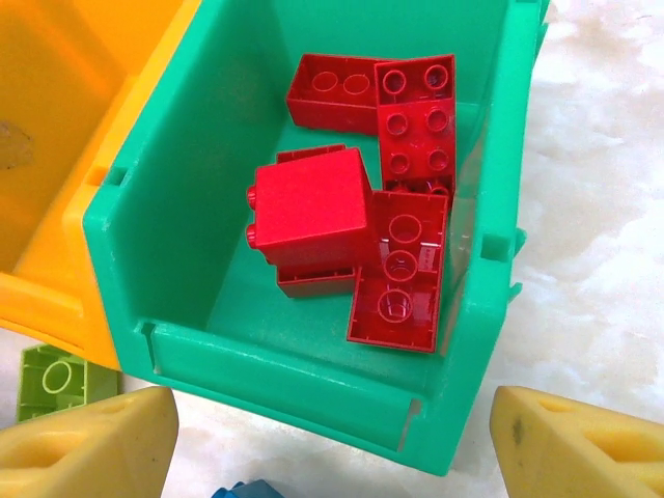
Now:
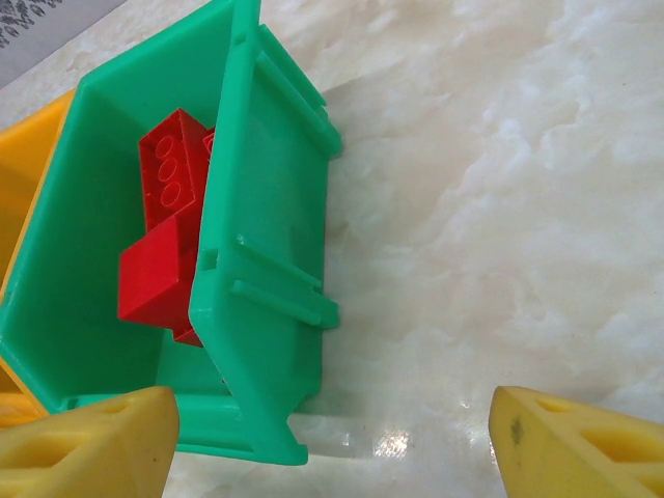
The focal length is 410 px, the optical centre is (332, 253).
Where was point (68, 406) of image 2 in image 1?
[143, 329]
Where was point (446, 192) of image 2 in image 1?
[602, 237]
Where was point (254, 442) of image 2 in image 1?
[413, 444]
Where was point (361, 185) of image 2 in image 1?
hidden
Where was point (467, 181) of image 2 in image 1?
[626, 234]
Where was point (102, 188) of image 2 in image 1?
[233, 77]
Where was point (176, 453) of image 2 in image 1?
[221, 407]
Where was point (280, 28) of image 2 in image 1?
out of view
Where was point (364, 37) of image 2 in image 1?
hidden
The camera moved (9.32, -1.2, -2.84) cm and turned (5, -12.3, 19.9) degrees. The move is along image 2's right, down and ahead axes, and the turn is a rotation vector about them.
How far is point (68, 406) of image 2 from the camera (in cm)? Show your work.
In image 1: (143, 329)
Lens distortion: small
Without the rotation = (143, 329) rotated by (-5, 12.3, -19.9) degrees = (277, 403)
Disparity in x = 277 - 68 = 209 px
Pixels from centre = 277 - 332 = -55 px
Depth = (focal length * move right - pixels from centre * move ahead) / disparity = (410 * 9.32 - (-55) * (-2.84)) / 209 = (3821.2 - 156.2) / 209 = 3665 / 209 = 17.5 cm
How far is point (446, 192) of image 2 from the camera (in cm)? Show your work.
In image 1: (602, 237)
Lens distortion: small
Without the rotation = (602, 237) rotated by (-5, 12.3, -19.9) degrees = (725, 149)
Disparity in x = 725 - 446 = 279 px
Pixels from centre = 725 - 332 = 393 px
Depth = (focal length * move right - pixels from centre * move ahead) / disparity = (410 * 9.32 - 393 * (-2.84)) / 279 = (3821.2 - (-1116.12)) / 279 = 4937.32 / 279 = 17.7 cm
